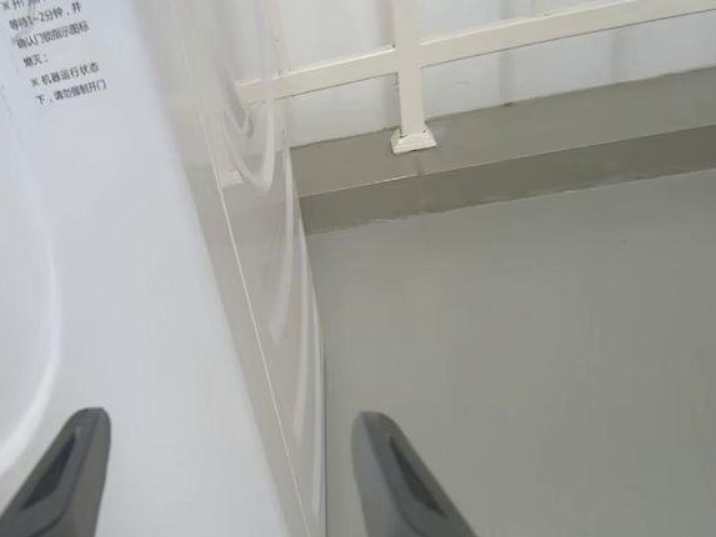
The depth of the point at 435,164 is 93.7 centimetres.
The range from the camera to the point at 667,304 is 73.8 centimetres.
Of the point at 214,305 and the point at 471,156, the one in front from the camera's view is the point at 214,305.
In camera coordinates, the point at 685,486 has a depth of 54.7 centimetres.
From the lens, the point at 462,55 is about 90.6 centimetres away.
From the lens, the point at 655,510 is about 53.1 centimetres away.
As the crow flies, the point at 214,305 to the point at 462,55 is 73.9 centimetres.
